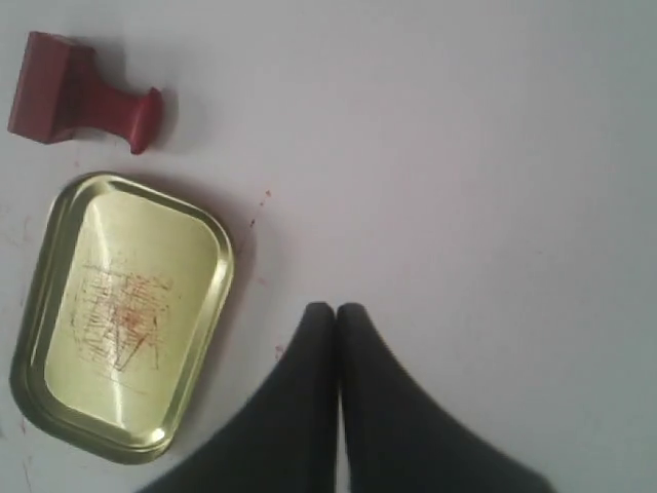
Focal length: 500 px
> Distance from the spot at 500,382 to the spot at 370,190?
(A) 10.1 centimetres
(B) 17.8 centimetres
A
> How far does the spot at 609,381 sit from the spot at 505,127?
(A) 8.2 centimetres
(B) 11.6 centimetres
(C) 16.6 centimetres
B
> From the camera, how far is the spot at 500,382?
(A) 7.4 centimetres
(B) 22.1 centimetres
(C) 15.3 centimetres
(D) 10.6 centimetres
B
